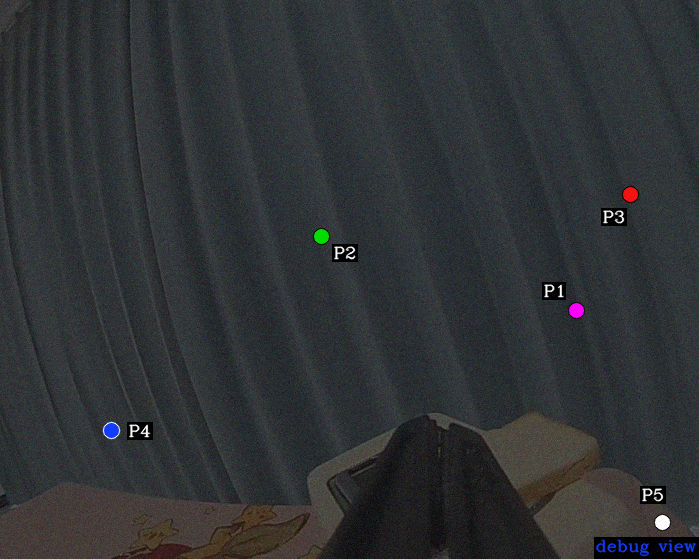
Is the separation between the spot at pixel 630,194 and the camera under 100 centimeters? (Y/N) Y
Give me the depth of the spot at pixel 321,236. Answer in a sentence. From where the picture was taken, the spot at pixel 321,236 is about 101.4 centimeters away.
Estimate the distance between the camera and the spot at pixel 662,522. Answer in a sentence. The camera is separated from the spot at pixel 662,522 by 29.2 centimeters.
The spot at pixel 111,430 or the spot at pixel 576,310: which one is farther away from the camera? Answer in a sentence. Looking at the spot at pixel 111,430 and the spot at pixel 576,310, the one further back is the spot at pixel 111,430.
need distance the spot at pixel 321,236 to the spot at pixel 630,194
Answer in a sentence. The straight-line distance between the spot at pixel 321,236 and the spot at pixel 630,194 is 73.4 centimeters.
